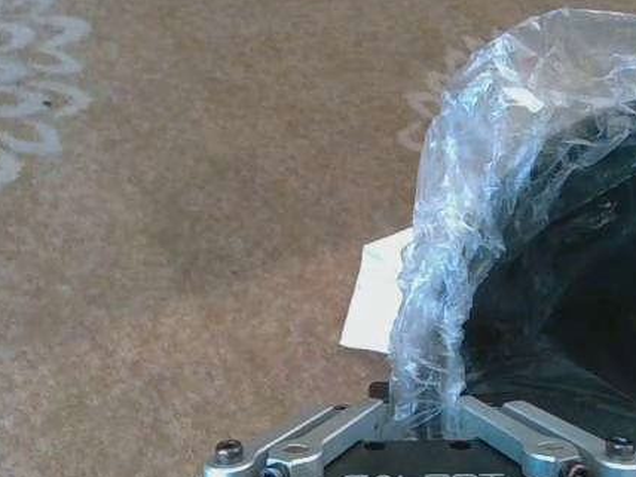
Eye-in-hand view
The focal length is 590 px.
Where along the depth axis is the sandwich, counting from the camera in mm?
Sandwich not found.
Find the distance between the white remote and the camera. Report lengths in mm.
White remote not visible.
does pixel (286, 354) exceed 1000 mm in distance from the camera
No.
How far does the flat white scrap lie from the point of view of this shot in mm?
504 mm.
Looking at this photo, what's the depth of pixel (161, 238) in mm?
506 mm.
